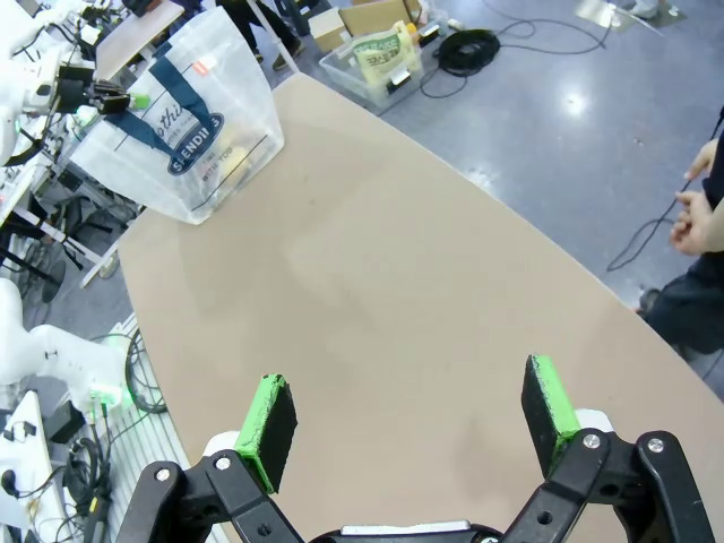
Does point [488, 79] sit beyond the 10 ft mark from the camera? True or false?
False

Compare point [683, 78] with point [396, 454]: which one is closer to the camera?
point [396, 454]

How far is point [460, 514] from where the picture was taken in feet?
1.3

What distance separates point [489, 154] from the camera in feet?
5.9

what depth is point [408, 88] at
Use feet.
7.2

